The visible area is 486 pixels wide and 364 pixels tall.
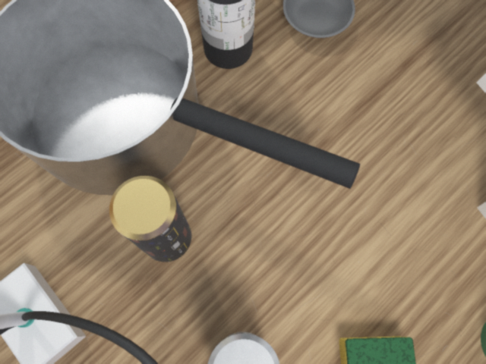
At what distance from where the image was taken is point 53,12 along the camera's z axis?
1.576ft

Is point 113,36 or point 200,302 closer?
point 200,302

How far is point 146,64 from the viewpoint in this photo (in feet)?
1.793

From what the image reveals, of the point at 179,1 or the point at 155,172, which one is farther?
the point at 179,1

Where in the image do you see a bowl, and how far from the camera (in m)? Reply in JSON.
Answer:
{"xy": [319, 16], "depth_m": 0.569}

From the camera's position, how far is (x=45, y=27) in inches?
19.25

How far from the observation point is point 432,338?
0.459 metres

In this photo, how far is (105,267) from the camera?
1.567 feet

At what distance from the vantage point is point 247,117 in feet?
1.742

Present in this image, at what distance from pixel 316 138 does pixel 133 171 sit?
0.210 metres

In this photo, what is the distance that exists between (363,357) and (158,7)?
39.4cm

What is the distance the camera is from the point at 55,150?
51.2 centimetres

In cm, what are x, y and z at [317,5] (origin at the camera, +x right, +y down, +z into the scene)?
(9.3, -22.2, 57.4)

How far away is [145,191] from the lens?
1.193 feet

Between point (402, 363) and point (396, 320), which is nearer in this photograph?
point (402, 363)

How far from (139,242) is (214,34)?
0.247 m

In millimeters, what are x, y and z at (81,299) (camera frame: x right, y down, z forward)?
(-165, 120, 468)

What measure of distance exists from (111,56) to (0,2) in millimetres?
168
